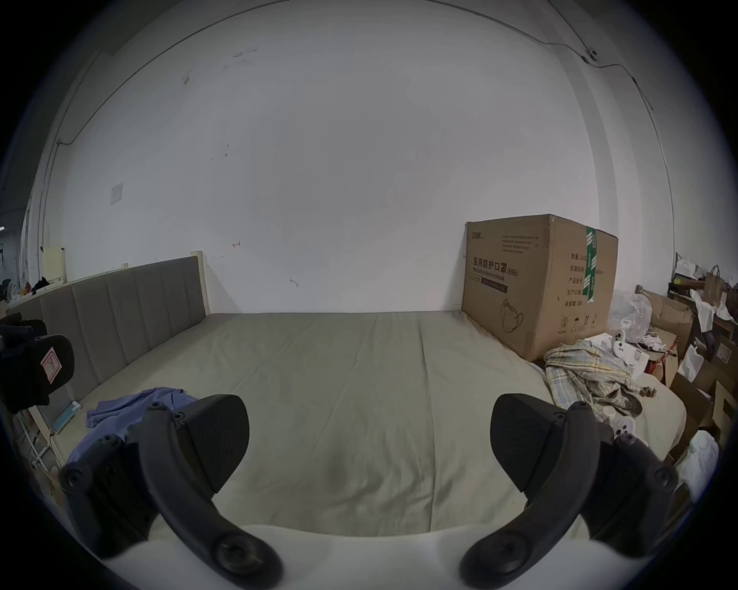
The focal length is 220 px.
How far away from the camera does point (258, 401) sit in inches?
17.61

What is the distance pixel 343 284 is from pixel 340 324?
0.769ft

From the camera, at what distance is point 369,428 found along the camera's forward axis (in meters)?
0.394

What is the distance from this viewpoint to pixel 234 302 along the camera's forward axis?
1.102 meters

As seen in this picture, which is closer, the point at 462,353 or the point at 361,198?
the point at 462,353

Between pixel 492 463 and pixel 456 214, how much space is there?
1.097 m

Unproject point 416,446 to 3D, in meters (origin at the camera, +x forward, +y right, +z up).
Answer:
(0.342, 0.089, -0.285)

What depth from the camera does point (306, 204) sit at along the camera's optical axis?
3.308 feet

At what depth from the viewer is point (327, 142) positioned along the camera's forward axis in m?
0.932

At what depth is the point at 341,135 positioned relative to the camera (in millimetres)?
925

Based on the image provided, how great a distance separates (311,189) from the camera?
3.251 ft

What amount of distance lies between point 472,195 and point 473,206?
6.3cm

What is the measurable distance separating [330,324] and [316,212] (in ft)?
1.811

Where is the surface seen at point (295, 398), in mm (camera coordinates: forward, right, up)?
(476, -178, -252)

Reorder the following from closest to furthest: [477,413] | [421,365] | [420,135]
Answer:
[477,413] < [421,365] < [420,135]

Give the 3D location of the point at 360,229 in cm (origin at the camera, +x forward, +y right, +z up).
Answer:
(105.5, -4.2, 32.7)

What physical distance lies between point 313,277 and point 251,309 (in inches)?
16.15

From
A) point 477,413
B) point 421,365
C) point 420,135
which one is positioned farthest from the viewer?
point 420,135

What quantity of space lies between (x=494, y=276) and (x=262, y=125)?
1421mm

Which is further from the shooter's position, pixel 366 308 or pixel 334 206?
pixel 366 308

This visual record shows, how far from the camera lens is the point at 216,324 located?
3.021 feet

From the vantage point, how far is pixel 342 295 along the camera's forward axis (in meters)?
1.127

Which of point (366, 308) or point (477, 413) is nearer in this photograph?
point (477, 413)
